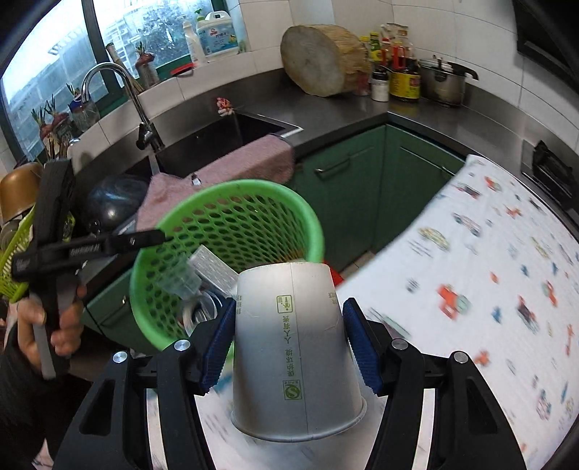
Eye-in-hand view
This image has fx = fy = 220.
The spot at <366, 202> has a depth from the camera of 78 centimetres.
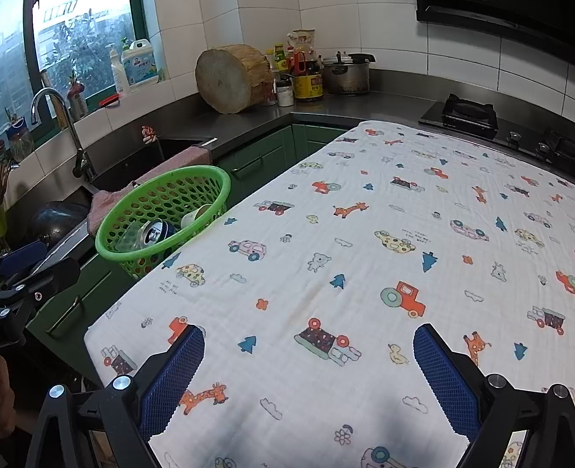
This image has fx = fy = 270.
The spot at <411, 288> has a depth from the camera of 23 centimetres.
